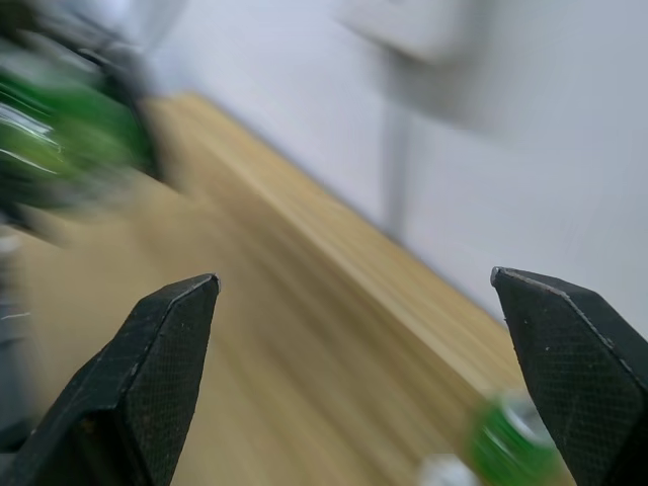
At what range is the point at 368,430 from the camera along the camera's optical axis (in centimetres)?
23.6

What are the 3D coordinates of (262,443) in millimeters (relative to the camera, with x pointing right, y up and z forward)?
(-37, -118, 233)

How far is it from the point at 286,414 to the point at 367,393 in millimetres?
53

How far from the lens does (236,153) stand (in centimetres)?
47.9

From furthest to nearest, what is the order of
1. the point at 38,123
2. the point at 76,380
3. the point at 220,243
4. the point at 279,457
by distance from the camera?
the point at 220,243, the point at 279,457, the point at 38,123, the point at 76,380

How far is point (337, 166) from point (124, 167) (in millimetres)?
266

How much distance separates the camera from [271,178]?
434mm

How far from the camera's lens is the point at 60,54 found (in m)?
0.13

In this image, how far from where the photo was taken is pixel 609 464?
6.2 cm

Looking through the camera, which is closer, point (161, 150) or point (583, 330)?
point (583, 330)

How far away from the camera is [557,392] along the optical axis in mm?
76

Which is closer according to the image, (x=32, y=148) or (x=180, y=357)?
(x=180, y=357)

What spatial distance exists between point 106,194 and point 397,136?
8.38 inches

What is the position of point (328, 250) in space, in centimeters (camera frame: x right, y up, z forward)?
(0.3, -0.5, 34.6)

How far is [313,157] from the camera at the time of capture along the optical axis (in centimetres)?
42.4

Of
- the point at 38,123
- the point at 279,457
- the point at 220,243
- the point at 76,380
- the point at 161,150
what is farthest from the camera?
the point at 220,243

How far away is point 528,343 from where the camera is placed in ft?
0.28

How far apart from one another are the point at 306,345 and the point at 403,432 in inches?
3.35

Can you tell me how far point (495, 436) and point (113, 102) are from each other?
22.6cm

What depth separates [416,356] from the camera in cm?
27.0

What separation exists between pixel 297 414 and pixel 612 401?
0.21 meters

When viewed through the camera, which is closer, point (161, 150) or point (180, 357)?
point (180, 357)

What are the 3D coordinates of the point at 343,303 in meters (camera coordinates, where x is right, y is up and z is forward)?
(0.014, -0.045, 0.306)
